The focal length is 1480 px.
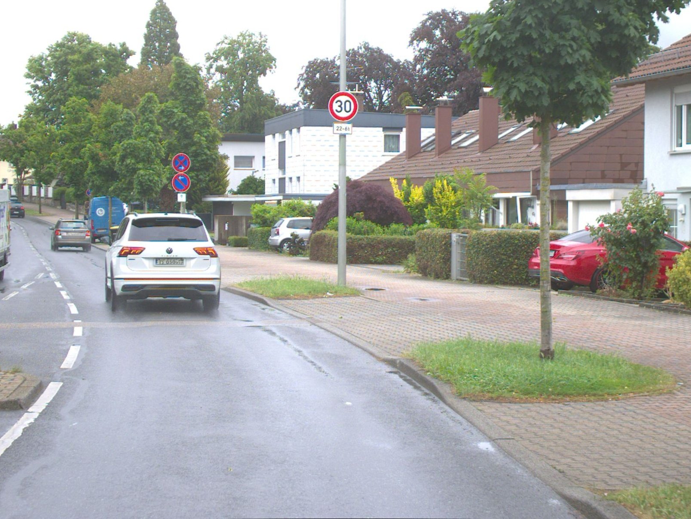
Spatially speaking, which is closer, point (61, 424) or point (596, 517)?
point (596, 517)

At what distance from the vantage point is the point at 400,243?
1848 inches

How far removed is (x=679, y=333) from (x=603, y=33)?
5.94 m

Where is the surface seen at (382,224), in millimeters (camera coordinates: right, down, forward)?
(1282, -1190, 50866)

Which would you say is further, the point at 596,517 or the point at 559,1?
the point at 559,1

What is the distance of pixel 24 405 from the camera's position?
474 inches

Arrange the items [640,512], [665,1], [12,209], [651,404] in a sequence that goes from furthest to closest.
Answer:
[12,209]
[665,1]
[651,404]
[640,512]

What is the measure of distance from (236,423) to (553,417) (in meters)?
2.57

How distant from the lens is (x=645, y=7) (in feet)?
49.5

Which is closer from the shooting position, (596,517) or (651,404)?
(596,517)

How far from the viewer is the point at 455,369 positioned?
14186 millimetres

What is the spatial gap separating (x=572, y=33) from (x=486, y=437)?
5.23 metres

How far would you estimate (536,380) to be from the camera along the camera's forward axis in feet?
43.2

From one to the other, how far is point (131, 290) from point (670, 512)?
16.9 meters

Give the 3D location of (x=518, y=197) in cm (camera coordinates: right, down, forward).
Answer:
(572, -202, 4903)

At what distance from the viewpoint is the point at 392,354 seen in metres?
17.0

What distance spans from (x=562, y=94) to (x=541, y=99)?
1.38ft

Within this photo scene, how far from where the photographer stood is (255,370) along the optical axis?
50.2 ft

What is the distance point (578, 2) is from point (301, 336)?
688cm

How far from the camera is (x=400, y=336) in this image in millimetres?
19296

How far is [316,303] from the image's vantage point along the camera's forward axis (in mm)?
25834

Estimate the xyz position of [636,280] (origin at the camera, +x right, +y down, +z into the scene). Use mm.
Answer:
(5413, 381, 27525)

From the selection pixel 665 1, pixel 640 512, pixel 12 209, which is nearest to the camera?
pixel 640 512
